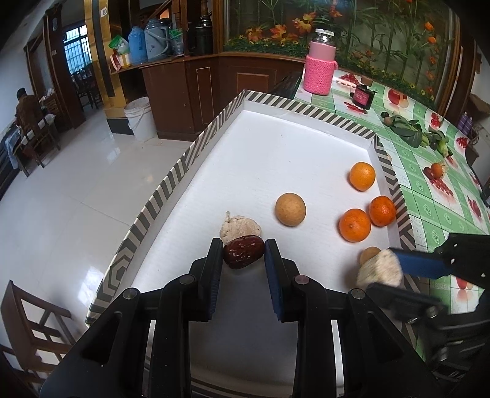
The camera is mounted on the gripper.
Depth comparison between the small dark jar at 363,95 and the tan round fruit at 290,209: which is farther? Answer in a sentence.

That would be the small dark jar.

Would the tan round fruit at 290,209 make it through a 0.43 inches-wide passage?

nope

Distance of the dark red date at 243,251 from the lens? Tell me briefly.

Roughly 4.4 inches.

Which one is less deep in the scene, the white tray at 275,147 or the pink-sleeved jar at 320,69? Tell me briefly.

The white tray, it seems.

